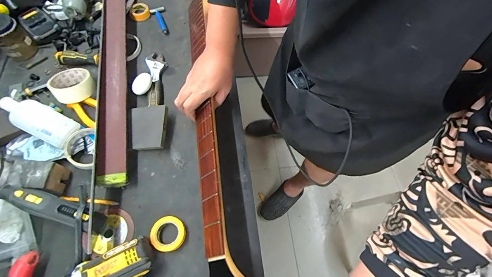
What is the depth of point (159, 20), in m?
0.695
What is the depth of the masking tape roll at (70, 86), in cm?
56.8
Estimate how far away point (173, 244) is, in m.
0.442
